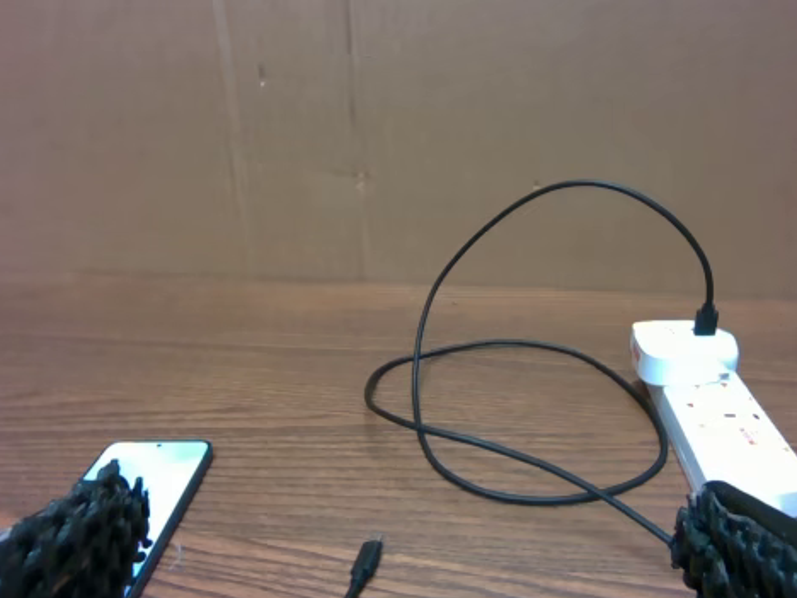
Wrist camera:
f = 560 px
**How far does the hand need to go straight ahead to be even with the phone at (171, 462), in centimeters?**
21.4 cm.

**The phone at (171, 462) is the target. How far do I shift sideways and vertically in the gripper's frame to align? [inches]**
6.7 in to the left / 6.9 in down.

